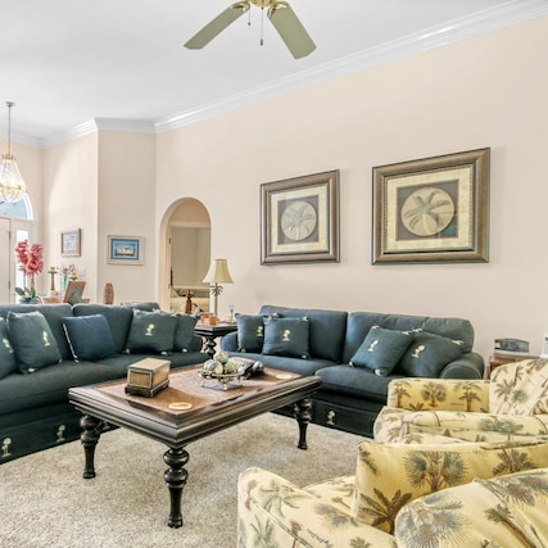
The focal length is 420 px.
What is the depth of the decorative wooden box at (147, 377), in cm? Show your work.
Opposite edges: (126, 377), (169, 377)
Actual span ≈ 25.1 cm
Apparent span = 169 - 126 = 43 px
Depth = focal length × actual span / apparent span = 420 × 25.1 / 43 = 245.2 cm
